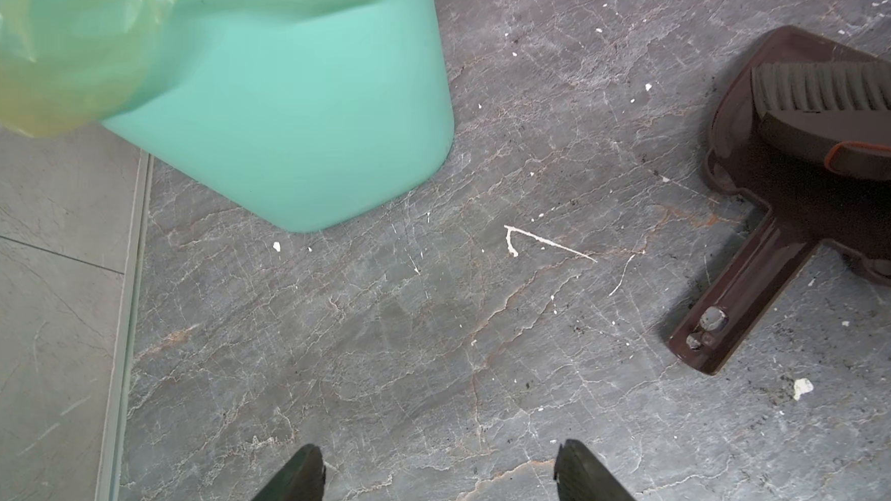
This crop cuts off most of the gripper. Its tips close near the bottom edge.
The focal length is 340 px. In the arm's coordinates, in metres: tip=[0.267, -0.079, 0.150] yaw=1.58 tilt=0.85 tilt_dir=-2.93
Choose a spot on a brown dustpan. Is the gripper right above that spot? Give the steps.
Brown dustpan: pixel (842, 211)
Going straight down, the gripper lands at: (484, 436)
Gap right in the picture: about 0.226 m
Gap up in the picture: about 0.118 m
Picture right, in the arm's axes = (cos(yaw), sin(yaw)) = (cos(1.58), sin(1.58)) = (-0.009, 1.000)
Picture up, in the arm's axes = (-sin(yaw), cos(yaw)) = (-1.000, -0.009)
Move = gap right * picture right + gap up * picture up = 0.226 * (-0.009, 1.000) + 0.118 * (-1.000, -0.009) = (-0.120, 0.225) m
Goal = tip + move = (0.267, -0.079) + (-0.120, 0.225) = (0.147, 0.146) m
Distance to move = sqrt((-0.120)^2 + 0.225^2) = 0.255 m
Lined up (within 0.02 m)? 0.255 >= 0.02, so no
